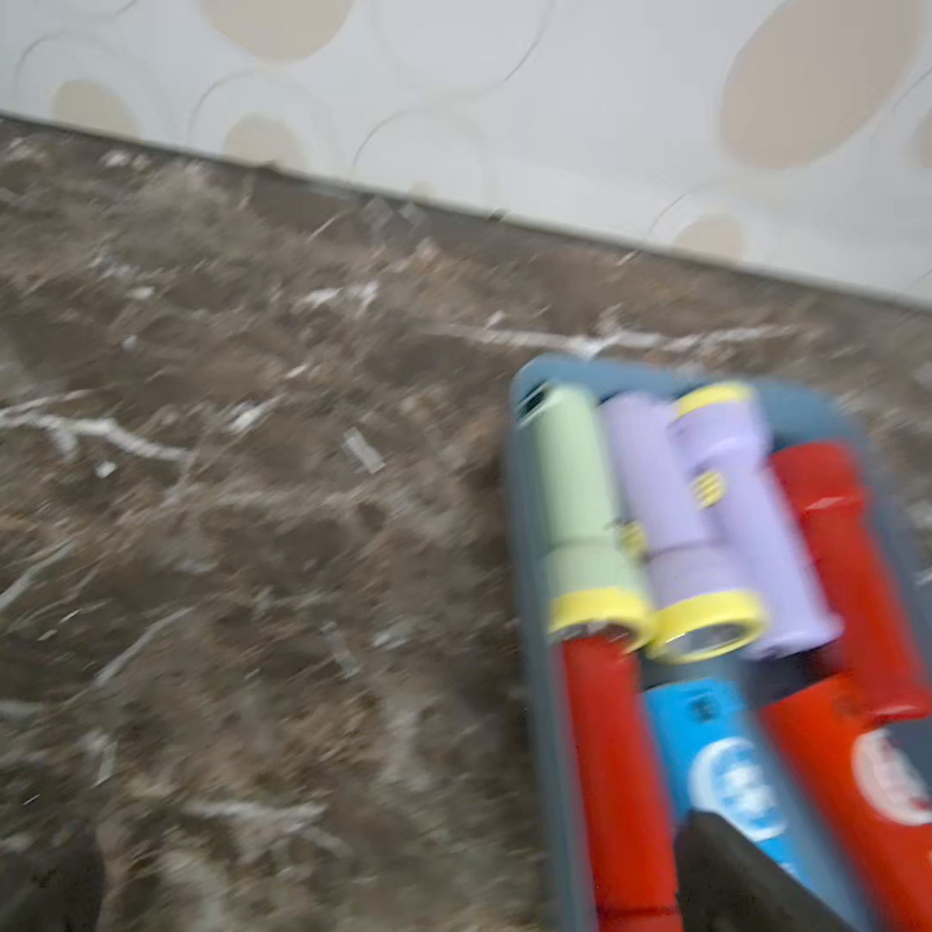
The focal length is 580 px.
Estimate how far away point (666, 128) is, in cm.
38.6
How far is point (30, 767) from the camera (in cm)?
20.6
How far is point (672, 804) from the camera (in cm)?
20.8
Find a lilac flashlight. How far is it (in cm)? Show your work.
Position in the image: (720, 428)
Edges: (707, 386), (798, 651)
Size in the image = sqrt((798 - 707)^2 + (651 - 386)^2) = 280 px
Real size ≈ 12.2 cm
Distance = focal length * real size / size in the image = 580 * 12.2 / 280 = 25.3 cm
